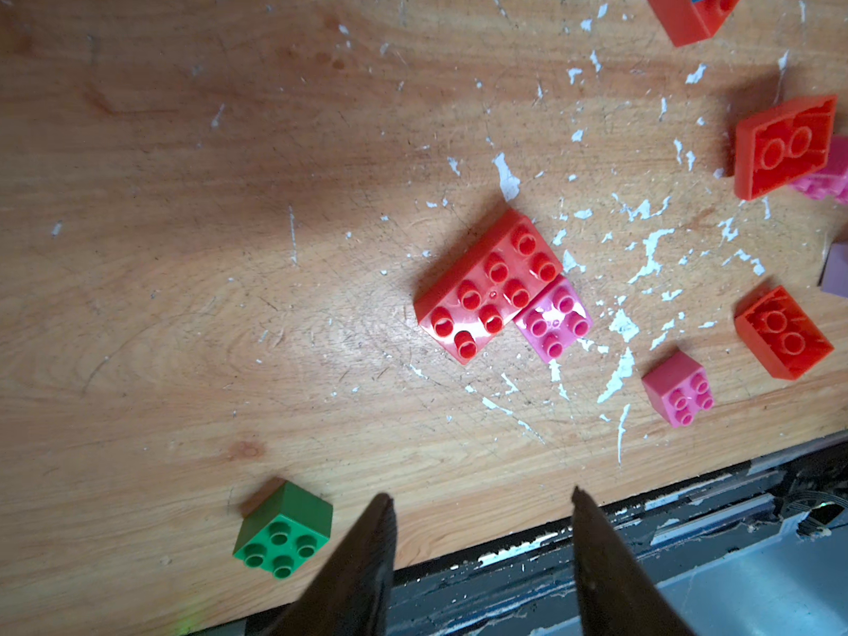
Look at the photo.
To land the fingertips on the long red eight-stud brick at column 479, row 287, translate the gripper 0.1 cm to the right, 2.6 cm up and 7.9 cm forward.
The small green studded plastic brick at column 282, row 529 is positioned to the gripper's left.
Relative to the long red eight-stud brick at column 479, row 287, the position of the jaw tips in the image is lower.
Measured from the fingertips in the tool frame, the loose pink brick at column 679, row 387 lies 12.2 cm to the right, 5.0 cm down and 11.0 cm forward.
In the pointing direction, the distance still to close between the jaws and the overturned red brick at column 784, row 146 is 11.9 cm.
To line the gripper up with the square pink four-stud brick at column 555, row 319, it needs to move 3.8 cm to the right.
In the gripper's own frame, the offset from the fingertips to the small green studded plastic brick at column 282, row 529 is 9.3 cm to the left, 7.7 cm down and 4.5 cm forward.
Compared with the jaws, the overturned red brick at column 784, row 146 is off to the right.
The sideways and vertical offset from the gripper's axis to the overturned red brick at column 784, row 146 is 14.4 cm to the right and 7.6 cm up.
